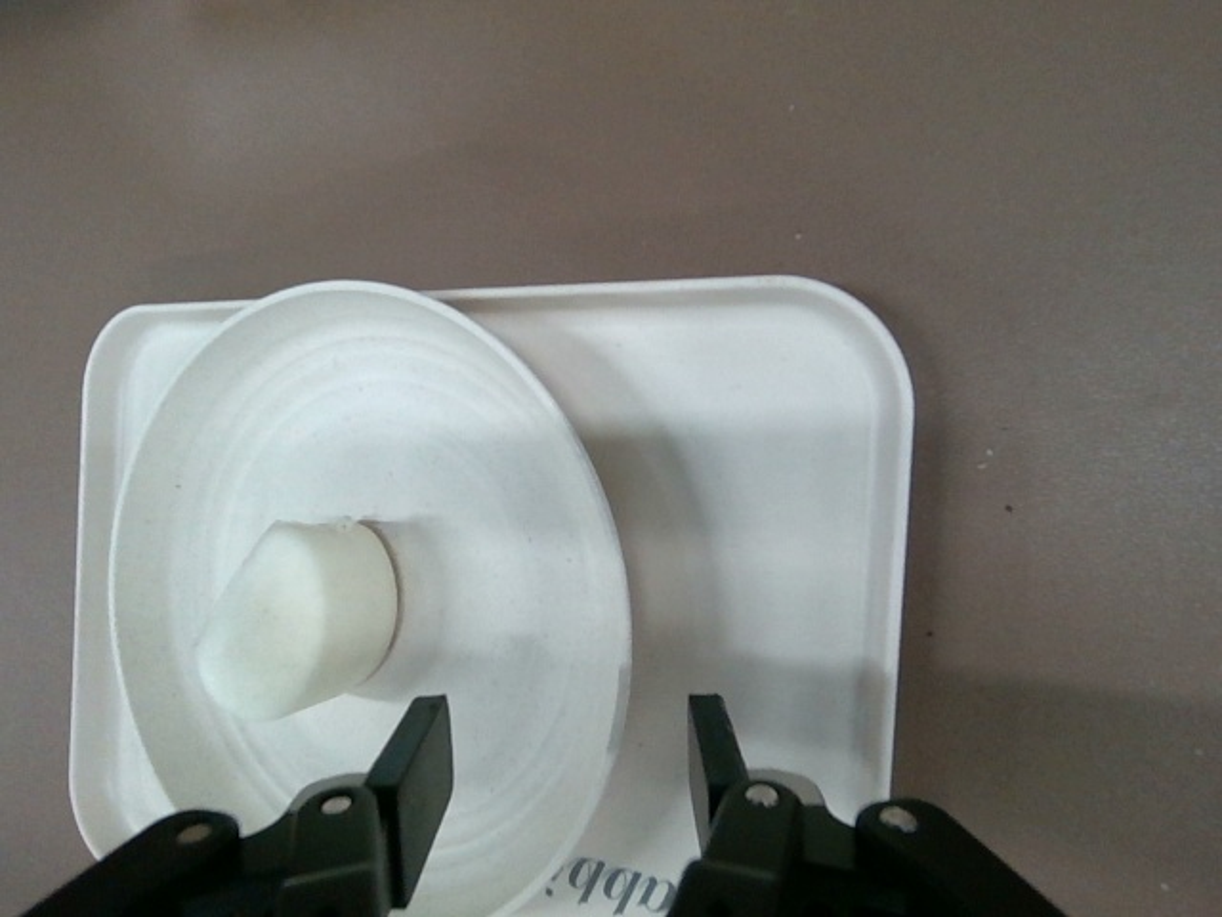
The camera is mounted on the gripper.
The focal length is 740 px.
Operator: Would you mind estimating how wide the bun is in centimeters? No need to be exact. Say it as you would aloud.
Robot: Five centimetres.
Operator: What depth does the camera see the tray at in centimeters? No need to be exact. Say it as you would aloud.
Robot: Twenty centimetres.
